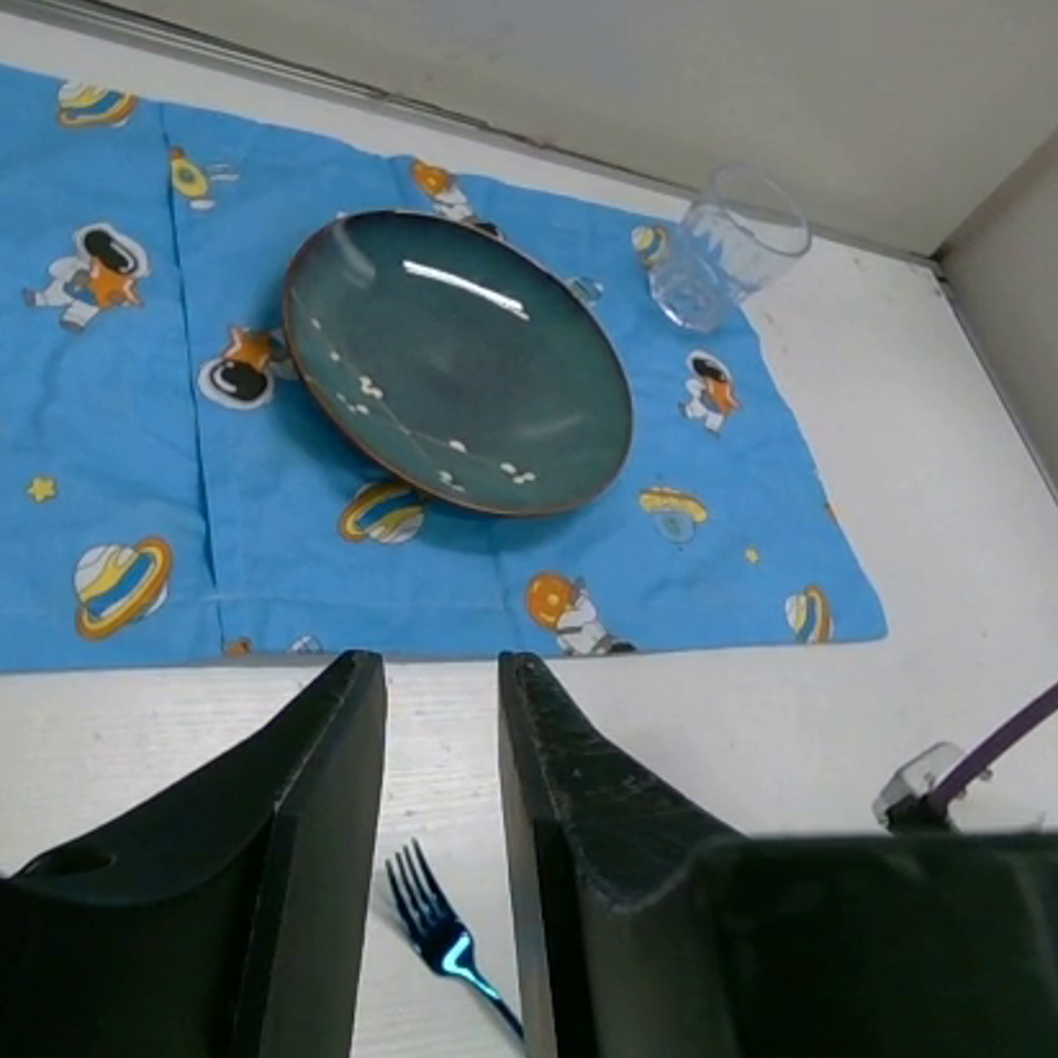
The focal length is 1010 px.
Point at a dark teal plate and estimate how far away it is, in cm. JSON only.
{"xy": [448, 353], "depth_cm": 58.4}
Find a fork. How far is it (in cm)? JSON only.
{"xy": [442, 941], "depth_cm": 41.6}
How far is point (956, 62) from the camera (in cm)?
80.0
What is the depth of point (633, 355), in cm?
67.0
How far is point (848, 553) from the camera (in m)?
0.67
